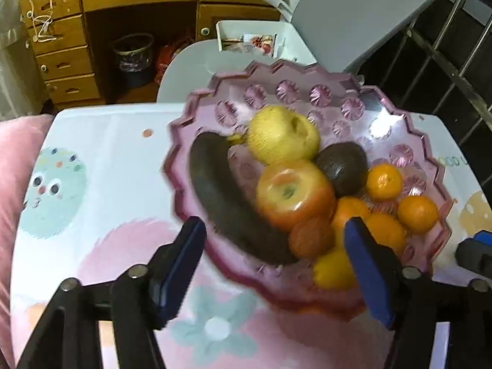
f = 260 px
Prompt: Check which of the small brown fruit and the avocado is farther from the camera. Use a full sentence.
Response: Between the avocado and the small brown fruit, the one that lies farther from the camera is the avocado.

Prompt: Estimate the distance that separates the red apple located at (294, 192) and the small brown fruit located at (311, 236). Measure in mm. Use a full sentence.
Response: The 3D distance between the red apple located at (294, 192) and the small brown fruit comes to 39 mm.

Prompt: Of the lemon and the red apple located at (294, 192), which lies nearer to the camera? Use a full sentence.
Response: Depth-wise, of the lemon and the red apple located at (294, 192), the nearer is the lemon.

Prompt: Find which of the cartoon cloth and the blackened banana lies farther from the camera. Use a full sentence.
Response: Looking at the cartoon cloth and the blackened banana, the one further back is the cartoon cloth.

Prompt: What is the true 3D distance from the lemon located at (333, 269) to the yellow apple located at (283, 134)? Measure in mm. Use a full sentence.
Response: The distance of the lemon from the yellow apple located at (283, 134) is about 121 mm.

